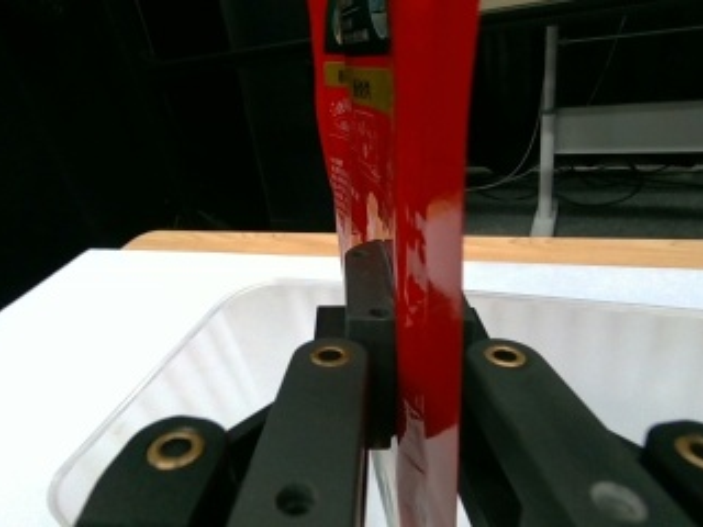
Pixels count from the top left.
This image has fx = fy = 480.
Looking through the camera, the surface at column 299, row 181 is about 1.51 meters away.
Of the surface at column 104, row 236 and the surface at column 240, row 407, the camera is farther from the surface at column 104, row 236.
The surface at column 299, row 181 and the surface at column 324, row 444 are 1.49 meters apart.
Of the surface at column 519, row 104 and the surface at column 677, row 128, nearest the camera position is the surface at column 677, row 128.
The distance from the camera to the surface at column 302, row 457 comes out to 0.05 meters.
